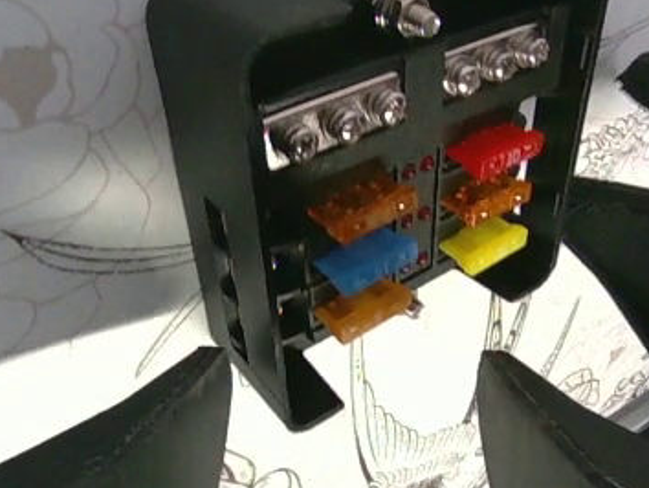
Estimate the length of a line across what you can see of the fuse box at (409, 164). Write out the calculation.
Real size: about 8.9 cm
Edge pixels: (185, 213), (579, 127)
Size in the image = sqrt((579 - 185)^2 + (213 - 127)^2) = 403 px
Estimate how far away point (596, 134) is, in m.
0.235
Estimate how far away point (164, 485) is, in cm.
10.1
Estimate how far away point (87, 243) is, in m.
0.136
